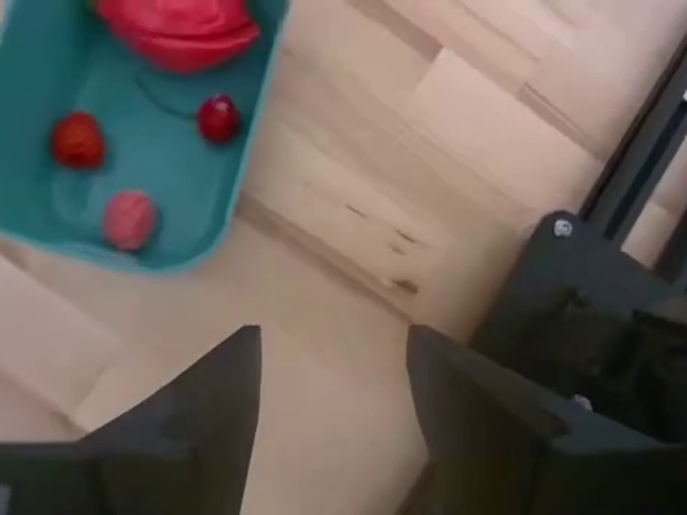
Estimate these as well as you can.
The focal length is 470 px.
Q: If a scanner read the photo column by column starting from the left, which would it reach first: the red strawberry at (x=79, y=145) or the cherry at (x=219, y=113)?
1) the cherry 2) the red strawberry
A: 2) the red strawberry
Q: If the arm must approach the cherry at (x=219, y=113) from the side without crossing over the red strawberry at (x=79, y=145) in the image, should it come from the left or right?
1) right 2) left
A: 1) right
